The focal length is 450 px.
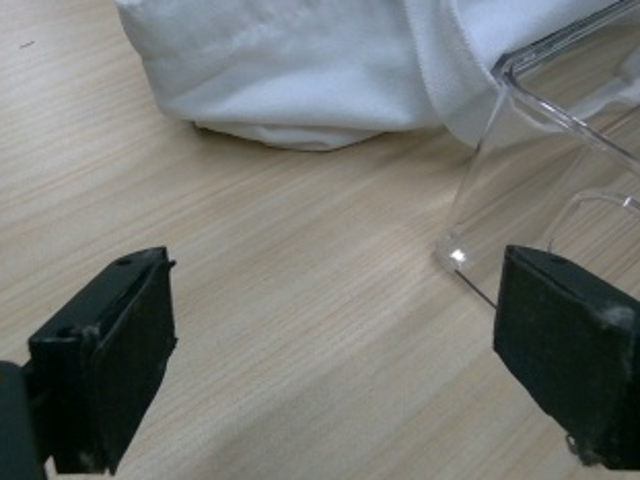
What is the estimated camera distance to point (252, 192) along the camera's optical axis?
192mm

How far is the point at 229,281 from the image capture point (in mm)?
164

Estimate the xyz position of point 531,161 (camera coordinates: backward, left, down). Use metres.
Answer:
(-0.127, -0.059, -0.022)

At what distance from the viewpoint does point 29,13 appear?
27.3 cm

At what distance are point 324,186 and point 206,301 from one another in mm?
73

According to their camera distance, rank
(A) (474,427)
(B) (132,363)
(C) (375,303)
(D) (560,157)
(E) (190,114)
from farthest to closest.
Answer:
(E) (190,114) > (C) (375,303) > (A) (474,427) > (D) (560,157) > (B) (132,363)

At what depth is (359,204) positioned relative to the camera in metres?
0.192

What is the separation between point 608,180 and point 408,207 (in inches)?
3.49

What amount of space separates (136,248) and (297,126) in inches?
3.32

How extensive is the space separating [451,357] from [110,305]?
11.6cm

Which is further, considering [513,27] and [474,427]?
[513,27]

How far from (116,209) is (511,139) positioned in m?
0.149

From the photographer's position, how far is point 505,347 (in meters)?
0.087

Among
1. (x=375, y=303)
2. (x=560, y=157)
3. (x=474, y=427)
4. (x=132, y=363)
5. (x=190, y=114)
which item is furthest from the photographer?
(x=190, y=114)

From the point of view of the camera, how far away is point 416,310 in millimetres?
163

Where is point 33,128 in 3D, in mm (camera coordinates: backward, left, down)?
(-208, 138, -54)

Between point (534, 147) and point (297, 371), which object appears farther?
point (297, 371)

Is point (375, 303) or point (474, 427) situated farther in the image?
point (375, 303)

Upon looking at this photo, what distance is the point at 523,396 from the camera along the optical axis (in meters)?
0.146

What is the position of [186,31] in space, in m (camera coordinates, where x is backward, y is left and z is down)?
(-0.162, 0.049, -0.077)

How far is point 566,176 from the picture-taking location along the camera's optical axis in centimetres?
12.1

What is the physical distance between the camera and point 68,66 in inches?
9.46

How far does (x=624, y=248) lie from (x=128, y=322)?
193mm
